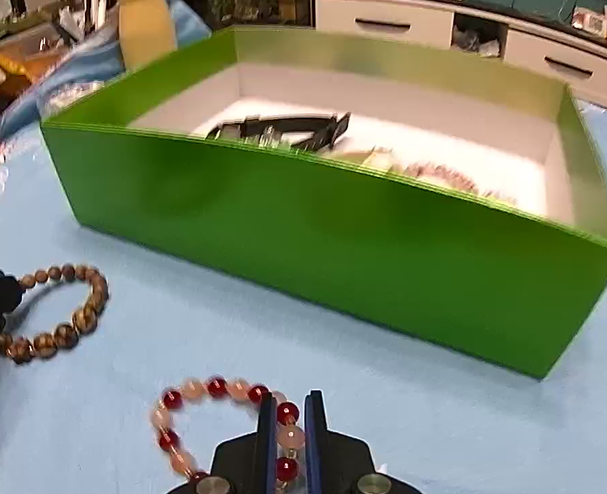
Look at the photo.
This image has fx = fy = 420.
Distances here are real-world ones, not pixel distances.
### Straight-line distance, the point at (105, 64) to the point at (1, 158)?
That's roughly 0.18 metres.

### If I'm looking through this camera, how far away is the point at (126, 24)?
The point at (126, 24) sits about 0.41 metres away.

### In the actual world, the point at (377, 451) is how far from the point at (371, 219)?
Best guess: 0.08 metres.

### If you measured straight from the point at (126, 24) to the point at (432, 71) with a ruler, what would you get?
Approximately 0.35 metres.

### what is distance of the point at (492, 128) to the camera
Its depth is about 0.29 metres.

### Measured from the camera, is the point at (377, 451) farther than the point at (105, 64)? (Y/N)
N.

### In this picture, how far from the camera is the point at (1, 158)?
The depth is 0.34 metres.

